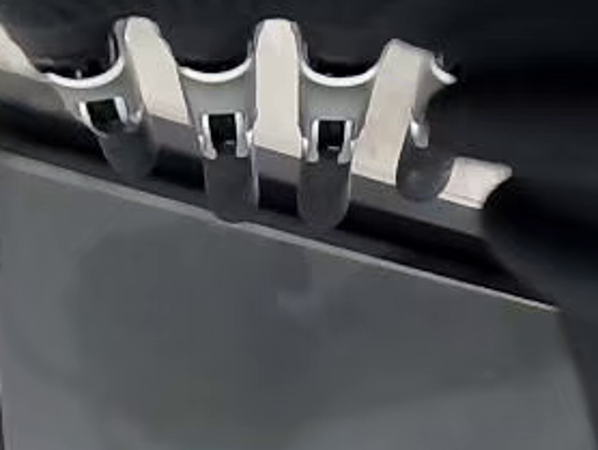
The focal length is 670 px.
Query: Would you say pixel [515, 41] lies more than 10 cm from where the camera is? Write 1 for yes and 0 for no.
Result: 0
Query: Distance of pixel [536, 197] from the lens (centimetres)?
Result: Approximately 7.1 cm.
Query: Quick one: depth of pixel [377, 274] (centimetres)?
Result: Approximately 34.3 cm.
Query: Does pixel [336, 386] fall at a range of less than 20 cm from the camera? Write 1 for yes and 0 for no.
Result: 0
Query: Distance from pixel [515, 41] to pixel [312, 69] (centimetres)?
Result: Approximately 7.1 cm.
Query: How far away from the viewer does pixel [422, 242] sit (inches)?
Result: Approximately 12.9 in.
